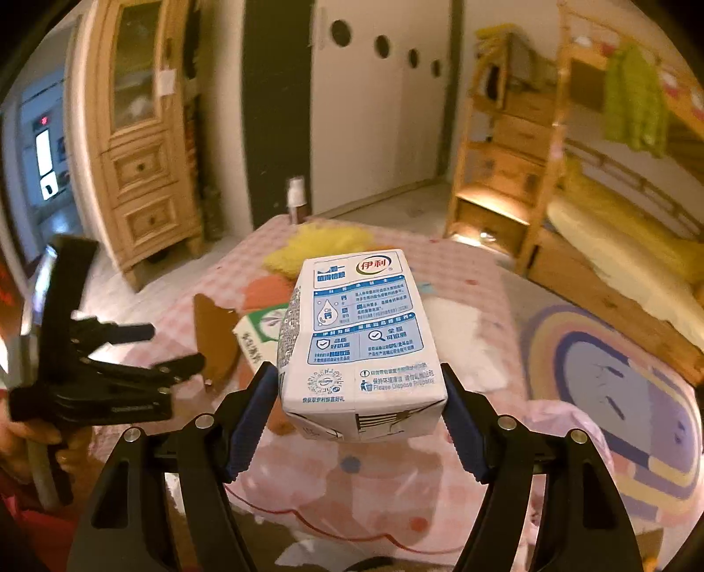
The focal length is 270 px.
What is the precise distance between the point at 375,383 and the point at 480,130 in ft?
9.119

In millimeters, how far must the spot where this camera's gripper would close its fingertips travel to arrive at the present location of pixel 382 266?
63

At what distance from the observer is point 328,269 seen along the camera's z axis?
16.0 centimetres

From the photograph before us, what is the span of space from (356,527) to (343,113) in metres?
1.558

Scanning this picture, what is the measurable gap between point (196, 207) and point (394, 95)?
1370 mm

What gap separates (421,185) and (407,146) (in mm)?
473

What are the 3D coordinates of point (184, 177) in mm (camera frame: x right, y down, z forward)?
(-739, -527, 914)

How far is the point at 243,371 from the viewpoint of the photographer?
239 millimetres

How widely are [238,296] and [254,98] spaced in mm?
971

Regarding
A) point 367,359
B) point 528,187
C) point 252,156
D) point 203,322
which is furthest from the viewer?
point 528,187

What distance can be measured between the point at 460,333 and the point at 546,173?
1123 mm

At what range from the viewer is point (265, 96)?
2.766 ft

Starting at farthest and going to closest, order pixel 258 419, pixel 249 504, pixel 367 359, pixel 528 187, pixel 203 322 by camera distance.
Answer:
pixel 528 187
pixel 203 322
pixel 249 504
pixel 367 359
pixel 258 419

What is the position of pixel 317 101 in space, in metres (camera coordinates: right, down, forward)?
(-0.182, -0.948, 1.038)

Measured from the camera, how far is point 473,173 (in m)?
1.405

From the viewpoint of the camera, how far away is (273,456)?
18.1 cm

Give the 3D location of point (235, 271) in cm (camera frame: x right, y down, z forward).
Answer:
(-18.0, -4.2, 37.7)

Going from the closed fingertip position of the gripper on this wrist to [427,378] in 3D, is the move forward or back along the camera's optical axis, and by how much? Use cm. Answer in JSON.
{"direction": "back", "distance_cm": 2.7}

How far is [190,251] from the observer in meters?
1.233

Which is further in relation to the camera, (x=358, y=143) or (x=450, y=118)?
(x=450, y=118)

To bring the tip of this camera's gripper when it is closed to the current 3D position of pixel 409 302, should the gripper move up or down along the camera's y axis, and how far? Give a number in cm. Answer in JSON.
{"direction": "up", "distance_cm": 3.5}

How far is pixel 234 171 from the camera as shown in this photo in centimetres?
103.9

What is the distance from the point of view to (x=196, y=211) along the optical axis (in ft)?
3.439

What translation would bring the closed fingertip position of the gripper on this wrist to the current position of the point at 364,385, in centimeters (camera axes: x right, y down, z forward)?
(0.2, -0.3, -2.5)

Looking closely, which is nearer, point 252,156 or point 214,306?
point 214,306

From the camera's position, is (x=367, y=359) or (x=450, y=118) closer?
(x=367, y=359)

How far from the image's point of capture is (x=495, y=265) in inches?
17.65
